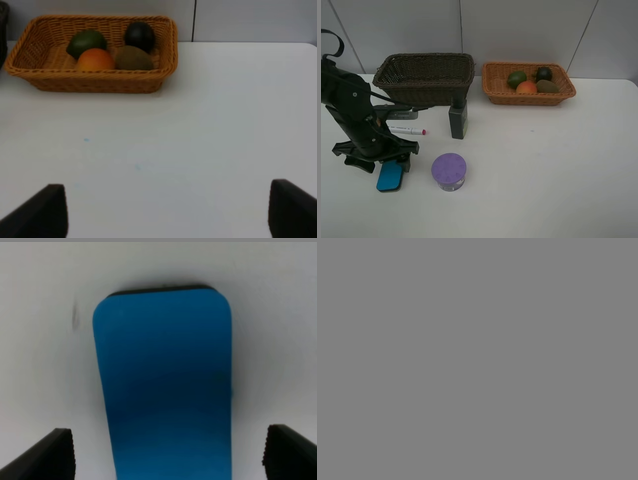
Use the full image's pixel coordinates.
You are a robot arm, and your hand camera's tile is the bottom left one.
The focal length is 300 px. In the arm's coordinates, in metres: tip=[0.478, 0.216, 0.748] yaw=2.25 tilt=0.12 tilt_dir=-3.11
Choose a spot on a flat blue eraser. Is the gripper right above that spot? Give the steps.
Flat blue eraser: at (163, 375)
Spot straight below the gripper: (167, 426)
Offset right in the picture: about -0.001 m
Offset up in the picture: about 0.024 m
Picture right, in the arm's axes = (cos(yaw), sin(yaw)) = (cos(2.25), sin(2.25)) = (-0.628, 0.778)
Picture up, in the arm's axes = (-sin(yaw), cos(yaw)) = (-0.778, -0.628)
Move = offset right * picture right + offset up * picture up = -0.001 * (-0.628, 0.778) + 0.024 * (-0.778, -0.628) = (-0.018, -0.016) m
Goal = tip + move = (0.478, 0.216) + (-0.018, -0.016) = (0.460, 0.200) m
Distance to move = sqrt((-0.018)^2 + (-0.016)^2) = 0.024 m
Lined up (within 0.02 m)? 0.024 >= 0.02, so no
